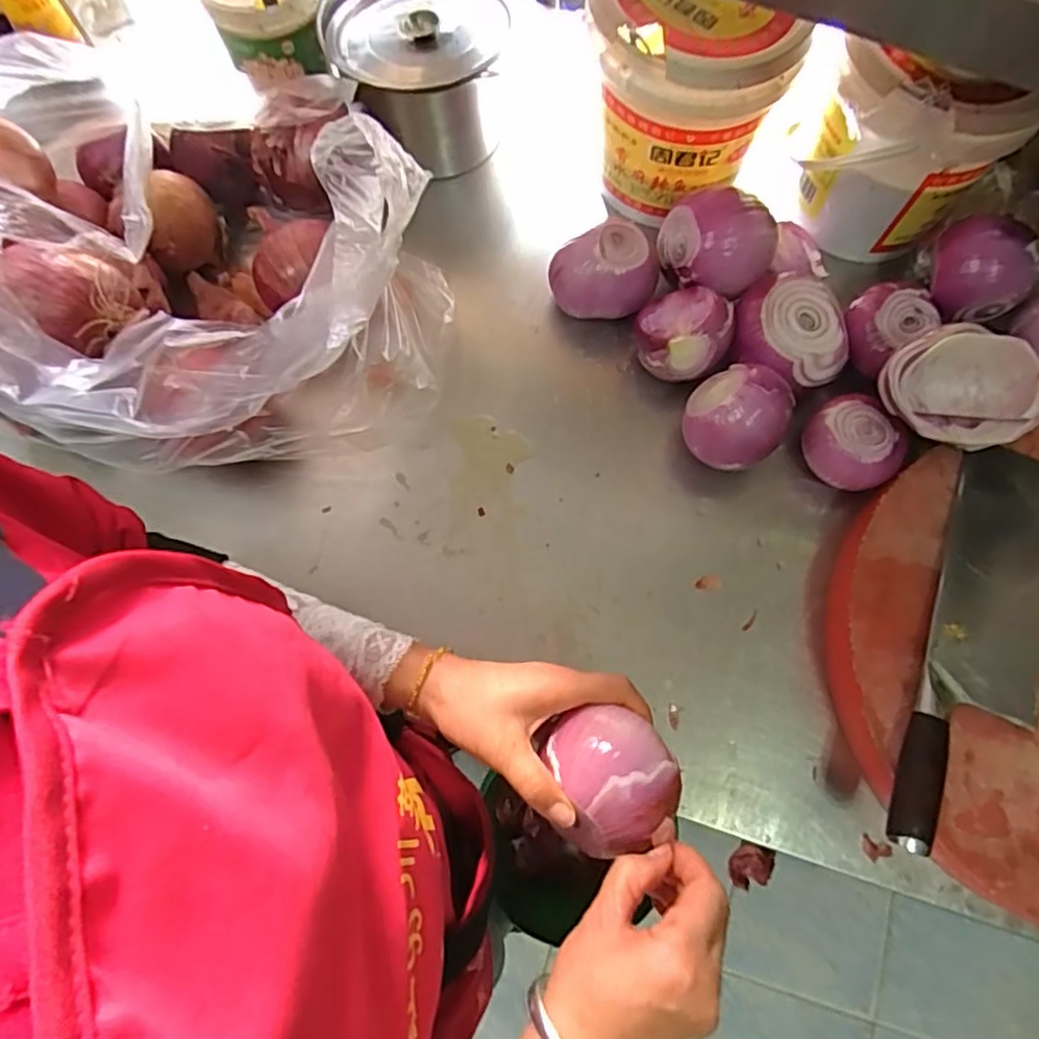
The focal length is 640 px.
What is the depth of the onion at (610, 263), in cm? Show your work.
Edges: (547, 269), (659, 269)
Actual size ~ 10.6 cm
Size in pixels = 659 - 547 = 112 px
Distance = focal length * actual size / size in pixels = 640 * 10.6 / 112 = 60.6 cm
